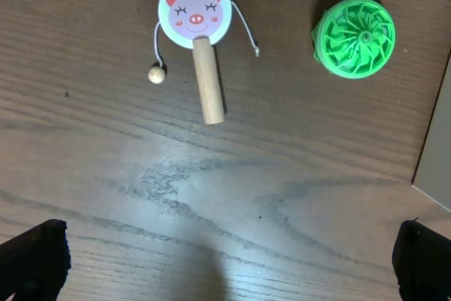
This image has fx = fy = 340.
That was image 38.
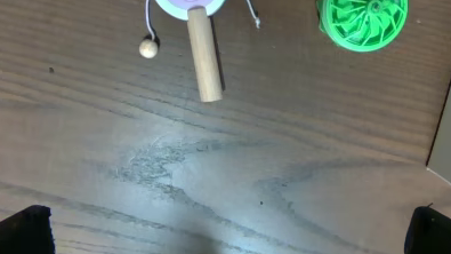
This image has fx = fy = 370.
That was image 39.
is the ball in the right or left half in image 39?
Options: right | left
left
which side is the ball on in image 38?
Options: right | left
left
